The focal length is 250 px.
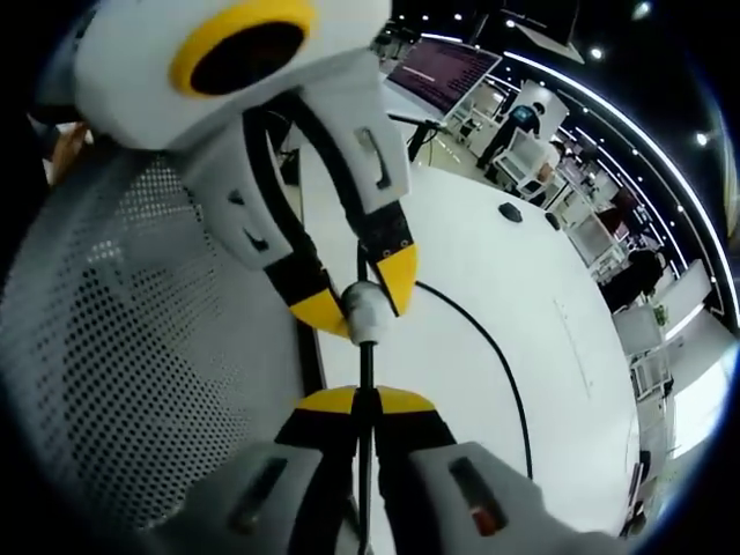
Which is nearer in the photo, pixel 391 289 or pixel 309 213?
pixel 391 289

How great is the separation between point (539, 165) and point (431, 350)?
2441mm

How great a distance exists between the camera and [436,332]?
12.33 inches

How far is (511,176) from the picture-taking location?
6.639 ft

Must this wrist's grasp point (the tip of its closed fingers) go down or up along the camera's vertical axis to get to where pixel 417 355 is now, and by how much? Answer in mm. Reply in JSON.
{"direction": "down", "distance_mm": 30}

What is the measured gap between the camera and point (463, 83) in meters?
0.400

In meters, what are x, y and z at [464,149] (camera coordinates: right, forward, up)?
(1.644, 3.574, 2.266)

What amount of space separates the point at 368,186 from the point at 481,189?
750mm

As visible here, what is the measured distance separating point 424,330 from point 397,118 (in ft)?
1.364

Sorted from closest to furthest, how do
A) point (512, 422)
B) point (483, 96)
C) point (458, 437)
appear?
point (458, 437), point (512, 422), point (483, 96)

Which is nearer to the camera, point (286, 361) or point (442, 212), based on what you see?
point (286, 361)

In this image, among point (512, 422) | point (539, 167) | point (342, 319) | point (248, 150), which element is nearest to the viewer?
point (248, 150)

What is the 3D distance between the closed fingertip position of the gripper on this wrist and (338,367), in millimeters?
128

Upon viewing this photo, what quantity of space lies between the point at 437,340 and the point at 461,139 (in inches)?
183.55

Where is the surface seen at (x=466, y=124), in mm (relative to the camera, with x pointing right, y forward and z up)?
(1774, 3542, 2851)

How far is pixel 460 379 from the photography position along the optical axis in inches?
11.12

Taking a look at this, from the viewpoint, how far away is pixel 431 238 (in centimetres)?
42.7

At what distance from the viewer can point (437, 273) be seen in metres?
0.379

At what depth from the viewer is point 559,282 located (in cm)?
55.3

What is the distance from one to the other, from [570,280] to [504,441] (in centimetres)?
63.8

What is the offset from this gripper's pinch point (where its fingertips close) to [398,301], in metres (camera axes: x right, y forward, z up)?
(0.010, -0.005, 0.051)

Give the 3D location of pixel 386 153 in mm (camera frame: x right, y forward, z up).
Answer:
(6, 81, 46)

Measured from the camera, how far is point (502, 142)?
268.9cm

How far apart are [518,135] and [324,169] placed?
2469 millimetres

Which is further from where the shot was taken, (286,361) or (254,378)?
(286,361)

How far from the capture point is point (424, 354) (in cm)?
28.9

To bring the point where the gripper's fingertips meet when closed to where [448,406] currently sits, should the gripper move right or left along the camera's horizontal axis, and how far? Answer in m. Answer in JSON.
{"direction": "right", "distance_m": 0.091}
